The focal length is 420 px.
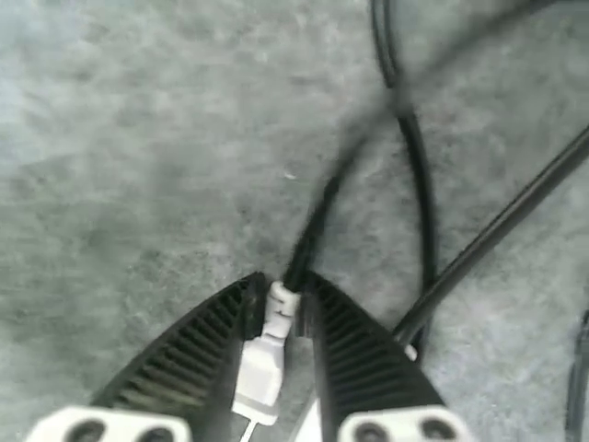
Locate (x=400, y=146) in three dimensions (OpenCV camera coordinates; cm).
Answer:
(3.2, -2.0, 12.0)

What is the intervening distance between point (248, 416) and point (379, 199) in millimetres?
84

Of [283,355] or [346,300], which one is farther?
[283,355]

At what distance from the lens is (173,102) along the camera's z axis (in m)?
0.121

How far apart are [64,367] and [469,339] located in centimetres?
14.7

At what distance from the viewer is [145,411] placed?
0.261 ft

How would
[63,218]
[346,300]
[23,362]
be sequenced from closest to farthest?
[346,300] < [63,218] < [23,362]

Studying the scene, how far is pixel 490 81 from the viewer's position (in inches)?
4.33

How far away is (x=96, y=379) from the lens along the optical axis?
0.161 metres

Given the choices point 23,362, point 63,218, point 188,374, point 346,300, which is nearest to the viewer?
point 188,374

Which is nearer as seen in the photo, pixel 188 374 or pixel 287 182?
pixel 188 374

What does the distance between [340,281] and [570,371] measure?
0.082 m

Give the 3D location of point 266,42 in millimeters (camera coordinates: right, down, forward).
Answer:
(-6, -47, 114)

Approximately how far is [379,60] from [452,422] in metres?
0.087

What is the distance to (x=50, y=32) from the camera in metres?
0.119

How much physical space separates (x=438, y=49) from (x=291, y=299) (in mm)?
81

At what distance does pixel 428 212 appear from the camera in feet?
0.413

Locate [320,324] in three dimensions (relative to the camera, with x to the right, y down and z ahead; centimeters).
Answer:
(0.8, 2.8, 10.7)

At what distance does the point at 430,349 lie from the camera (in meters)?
0.140

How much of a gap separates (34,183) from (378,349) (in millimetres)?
114

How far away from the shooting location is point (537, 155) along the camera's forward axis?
115mm

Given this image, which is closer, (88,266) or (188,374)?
(188,374)

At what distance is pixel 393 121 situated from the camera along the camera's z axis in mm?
118
